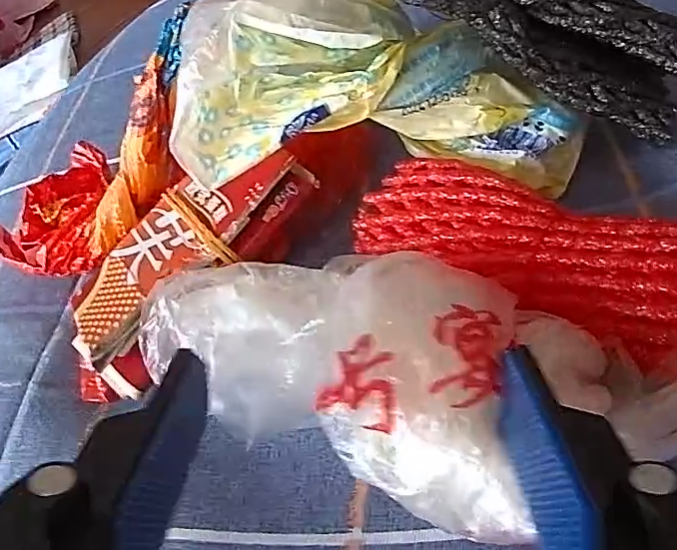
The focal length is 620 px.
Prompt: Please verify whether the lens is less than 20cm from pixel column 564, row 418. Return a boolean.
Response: true

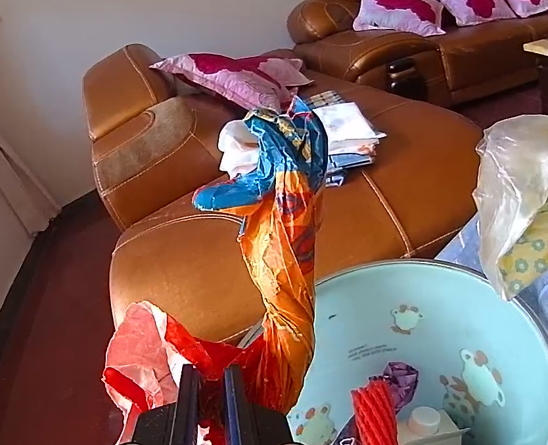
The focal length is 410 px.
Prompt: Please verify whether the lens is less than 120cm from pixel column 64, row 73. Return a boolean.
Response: false

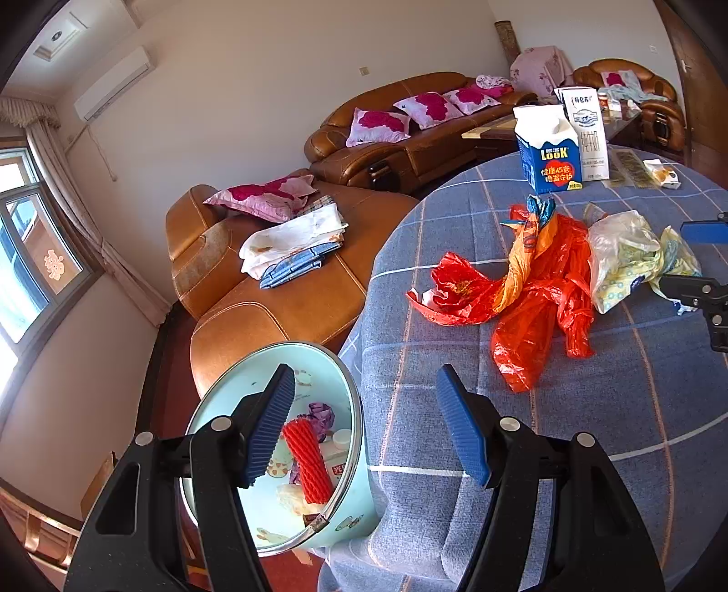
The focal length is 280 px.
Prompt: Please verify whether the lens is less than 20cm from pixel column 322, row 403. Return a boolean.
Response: false

